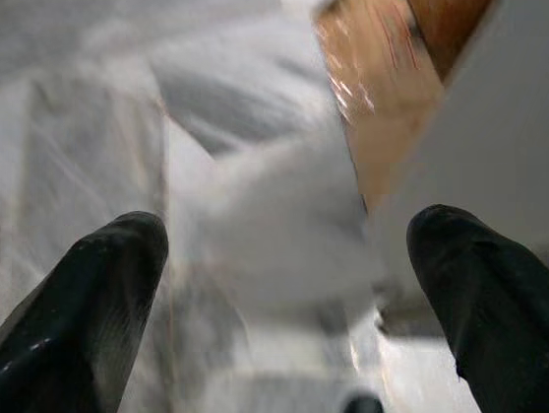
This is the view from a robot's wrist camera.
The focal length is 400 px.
distance camera to the surface at x=180, y=80 = 33in
the surface at x=34, y=100 to the surface at x=177, y=262 depth separation = 5in
shallower of the surface at x=178, y=346 and the surface at x=170, y=133 = The surface at x=178, y=346
estimated 3D distance, the surface at x=170, y=133 to the surface at x=178, y=346 = 16in
distance between the surface at x=43, y=164 and the surface at x=366, y=207 = 27in
